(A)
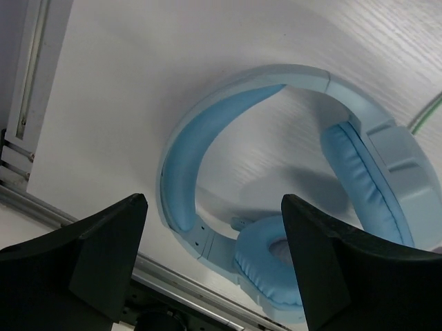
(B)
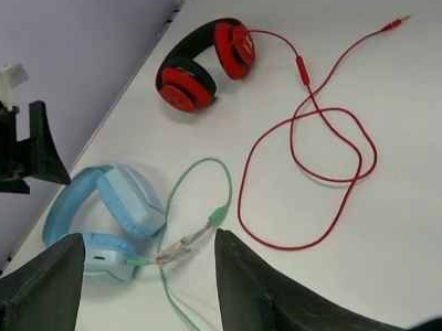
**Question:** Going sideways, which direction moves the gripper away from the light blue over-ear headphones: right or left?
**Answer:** Right.

